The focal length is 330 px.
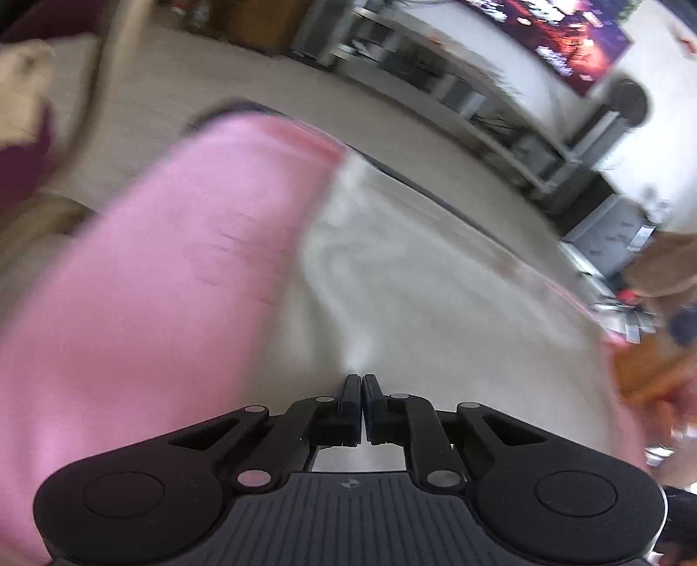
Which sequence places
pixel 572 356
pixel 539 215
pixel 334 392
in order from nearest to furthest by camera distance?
pixel 334 392
pixel 572 356
pixel 539 215

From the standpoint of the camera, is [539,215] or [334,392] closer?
[334,392]

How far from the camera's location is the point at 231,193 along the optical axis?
0.608 feet

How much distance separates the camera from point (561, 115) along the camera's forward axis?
4.869 ft

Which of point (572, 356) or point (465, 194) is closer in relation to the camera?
point (572, 356)

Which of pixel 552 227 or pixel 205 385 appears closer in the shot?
pixel 205 385

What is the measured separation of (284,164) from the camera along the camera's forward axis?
223 mm

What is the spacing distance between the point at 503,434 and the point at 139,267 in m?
0.165

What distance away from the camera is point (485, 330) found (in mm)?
224

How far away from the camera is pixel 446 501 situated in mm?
51

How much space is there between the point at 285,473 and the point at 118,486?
0.038m

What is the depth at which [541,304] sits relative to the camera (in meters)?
0.287

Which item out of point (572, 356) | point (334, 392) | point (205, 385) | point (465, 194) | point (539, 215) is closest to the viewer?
point (205, 385)

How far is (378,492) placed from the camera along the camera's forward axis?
0.181 ft

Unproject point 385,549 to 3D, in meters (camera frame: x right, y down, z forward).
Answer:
(0.005, 0.038, 0.041)

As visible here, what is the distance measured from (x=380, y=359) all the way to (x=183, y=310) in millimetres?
101

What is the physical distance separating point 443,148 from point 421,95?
359 millimetres

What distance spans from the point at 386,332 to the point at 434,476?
0.123 meters

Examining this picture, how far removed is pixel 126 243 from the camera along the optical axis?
0.135 meters

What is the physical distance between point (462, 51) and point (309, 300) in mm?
1973

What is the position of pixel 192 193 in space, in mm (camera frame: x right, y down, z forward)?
(-97, -69, 171)

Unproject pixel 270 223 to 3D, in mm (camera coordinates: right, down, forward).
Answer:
(-49, -50, 187)

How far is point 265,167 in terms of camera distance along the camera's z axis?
212 mm
